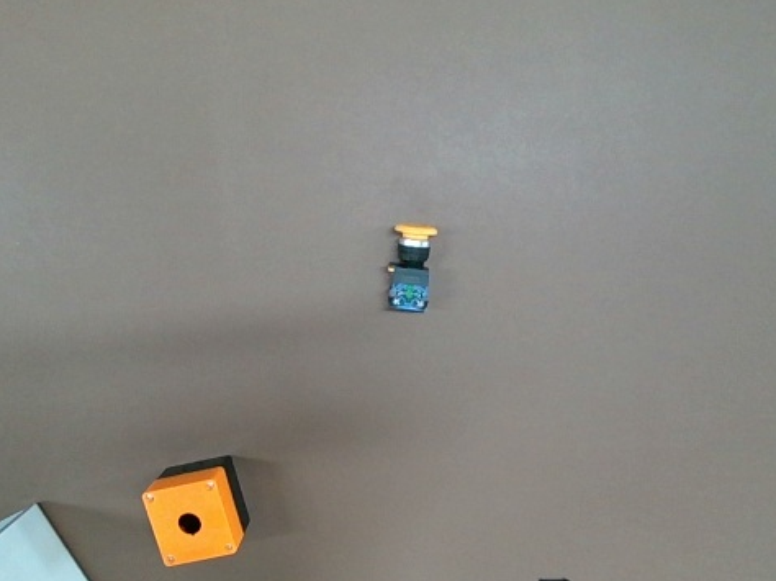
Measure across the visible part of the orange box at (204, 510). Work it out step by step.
True size: about 8.7 cm
Opposite edges: (152, 526), (243, 499)
Apparent size = sqrt((243 - 152)^2 + (526 - 499)^2) = 95 px
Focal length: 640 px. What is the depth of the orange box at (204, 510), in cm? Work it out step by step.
Distance = focal length * true size / apparent size = 640 * 8.7 / 95 = 58.6 cm
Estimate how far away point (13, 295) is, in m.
0.606
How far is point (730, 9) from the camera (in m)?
0.548
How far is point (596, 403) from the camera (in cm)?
62.9
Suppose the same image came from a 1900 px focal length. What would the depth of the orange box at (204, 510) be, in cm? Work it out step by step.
Distance = focal length * true size / apparent size = 1900 * 8.7 / 95 = 174.0 cm
